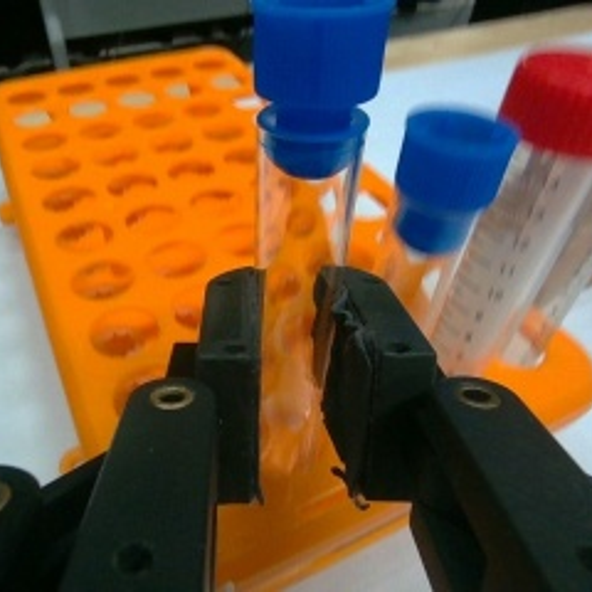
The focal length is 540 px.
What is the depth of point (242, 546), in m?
0.092
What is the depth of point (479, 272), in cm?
10.4
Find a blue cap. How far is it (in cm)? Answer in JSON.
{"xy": [457, 144], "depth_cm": 7.7}
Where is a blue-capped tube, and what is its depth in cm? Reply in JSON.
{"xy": [319, 40], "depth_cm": 5.4}
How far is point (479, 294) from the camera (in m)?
0.107
